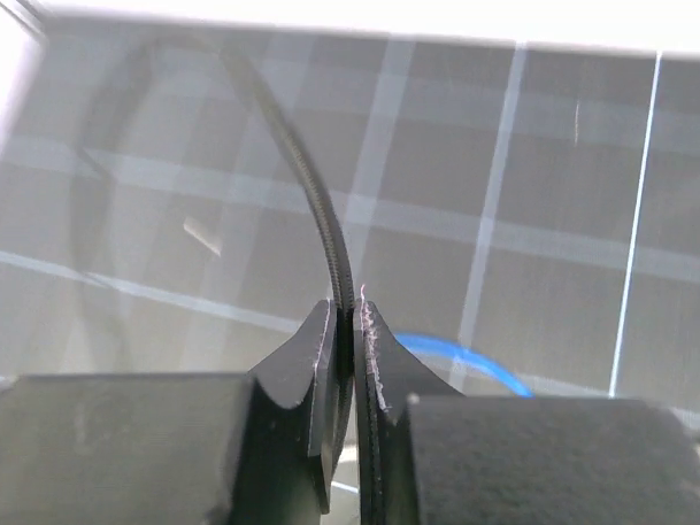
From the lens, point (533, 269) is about 34.6 centimeters away.
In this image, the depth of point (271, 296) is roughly 37.9 centimeters.
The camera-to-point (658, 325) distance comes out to 32.4 centimeters.
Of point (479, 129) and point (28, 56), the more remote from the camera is point (28, 56).
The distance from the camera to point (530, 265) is 34.7 centimeters.
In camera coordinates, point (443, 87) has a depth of 39.1 centimeters.
